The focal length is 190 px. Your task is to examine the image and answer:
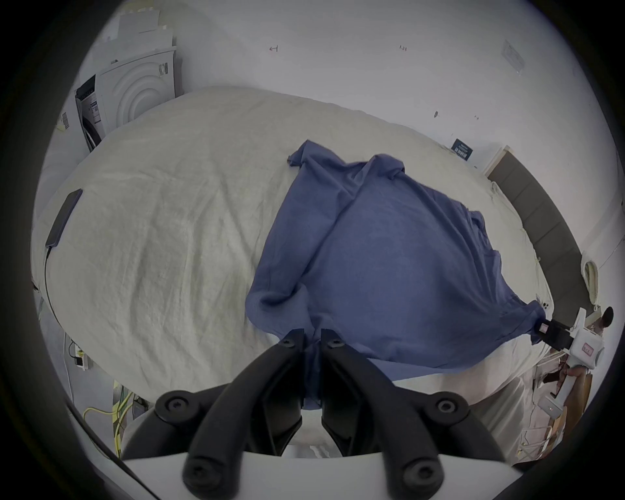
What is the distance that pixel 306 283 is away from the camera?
0.700 ft

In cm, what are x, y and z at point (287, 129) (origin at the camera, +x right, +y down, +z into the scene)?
(-6.8, -32.1, 42.0)

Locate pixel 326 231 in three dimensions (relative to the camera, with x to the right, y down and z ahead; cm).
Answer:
(1.7, -2.6, 24.2)

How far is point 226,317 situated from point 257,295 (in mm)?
45

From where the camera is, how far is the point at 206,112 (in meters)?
0.426

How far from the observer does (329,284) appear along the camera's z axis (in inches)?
8.51

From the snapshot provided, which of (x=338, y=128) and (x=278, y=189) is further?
(x=338, y=128)

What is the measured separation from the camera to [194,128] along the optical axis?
1.171 ft

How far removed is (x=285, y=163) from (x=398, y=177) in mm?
252

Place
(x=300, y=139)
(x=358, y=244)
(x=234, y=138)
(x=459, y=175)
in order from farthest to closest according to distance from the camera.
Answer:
1. (x=459, y=175)
2. (x=300, y=139)
3. (x=234, y=138)
4. (x=358, y=244)

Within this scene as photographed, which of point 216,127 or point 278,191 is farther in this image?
point 216,127

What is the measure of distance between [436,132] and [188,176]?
1.292m

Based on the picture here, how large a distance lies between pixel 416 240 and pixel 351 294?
0.165 m

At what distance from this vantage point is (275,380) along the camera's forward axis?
0.204 feet

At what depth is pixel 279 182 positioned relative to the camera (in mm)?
300

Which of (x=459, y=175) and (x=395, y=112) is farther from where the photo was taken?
(x=395, y=112)

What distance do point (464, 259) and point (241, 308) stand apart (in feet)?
1.350

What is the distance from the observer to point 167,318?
0.157 meters

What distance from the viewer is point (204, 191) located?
0.839 feet

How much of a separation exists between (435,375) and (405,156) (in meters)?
0.605

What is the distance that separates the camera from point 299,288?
0.675 feet

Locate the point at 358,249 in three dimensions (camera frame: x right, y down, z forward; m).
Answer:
(0.064, -0.002, 0.253)

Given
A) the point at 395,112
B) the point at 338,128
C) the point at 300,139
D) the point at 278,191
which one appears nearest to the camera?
the point at 278,191
